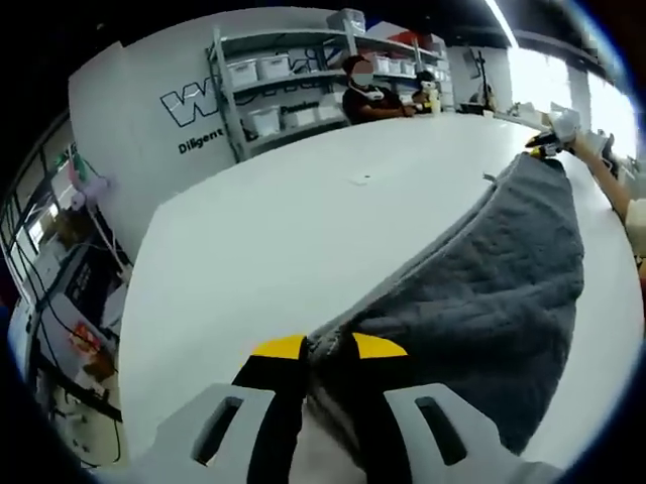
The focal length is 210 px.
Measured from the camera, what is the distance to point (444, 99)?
11.282 ft

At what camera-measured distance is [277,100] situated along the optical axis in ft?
7.065

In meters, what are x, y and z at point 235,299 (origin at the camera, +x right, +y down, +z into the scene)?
(-0.092, 0.059, 0.198)

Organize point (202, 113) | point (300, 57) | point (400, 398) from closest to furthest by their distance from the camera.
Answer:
point (400, 398), point (202, 113), point (300, 57)

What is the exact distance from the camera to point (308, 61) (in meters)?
2.095

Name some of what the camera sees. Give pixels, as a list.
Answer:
- grey towel (505, 282)

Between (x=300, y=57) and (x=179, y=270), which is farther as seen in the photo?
(x=300, y=57)

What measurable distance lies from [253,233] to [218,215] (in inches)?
5.70

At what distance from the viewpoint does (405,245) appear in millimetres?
214

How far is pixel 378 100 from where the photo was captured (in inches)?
55.04

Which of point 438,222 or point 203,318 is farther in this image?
point 438,222

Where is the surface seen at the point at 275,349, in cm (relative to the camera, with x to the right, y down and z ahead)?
(-2.6, 5.4, 9.6)

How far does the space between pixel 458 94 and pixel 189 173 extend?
5.623 meters

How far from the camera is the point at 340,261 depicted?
214mm

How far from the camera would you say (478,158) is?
1.287 ft

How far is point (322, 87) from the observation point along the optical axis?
238.9cm

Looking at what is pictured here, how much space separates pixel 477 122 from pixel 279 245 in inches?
54.49

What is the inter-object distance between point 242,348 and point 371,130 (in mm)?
889
